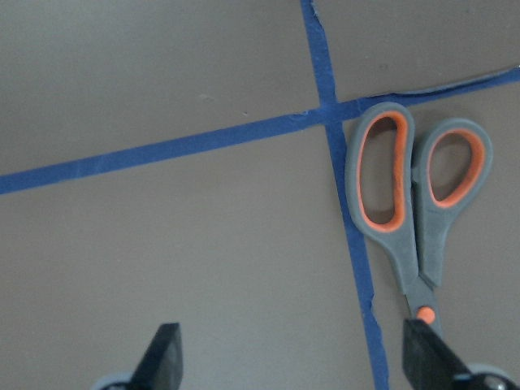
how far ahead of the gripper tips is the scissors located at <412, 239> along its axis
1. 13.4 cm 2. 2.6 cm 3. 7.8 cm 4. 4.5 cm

4

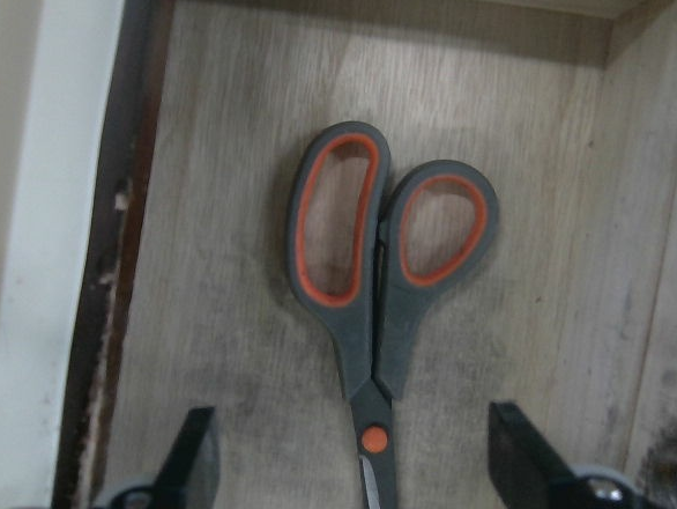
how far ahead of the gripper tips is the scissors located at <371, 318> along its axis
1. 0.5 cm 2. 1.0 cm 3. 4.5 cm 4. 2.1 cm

3

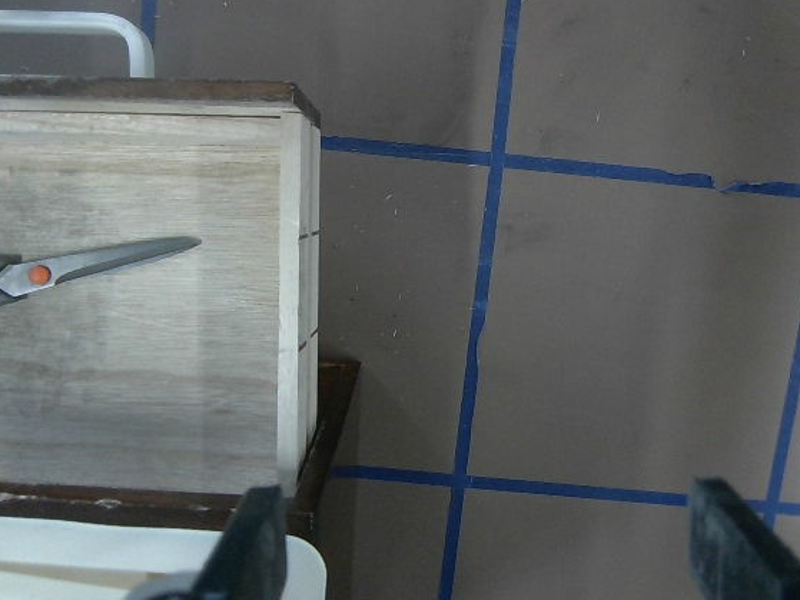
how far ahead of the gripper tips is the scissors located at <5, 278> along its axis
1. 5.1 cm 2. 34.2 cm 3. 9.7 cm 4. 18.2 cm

4

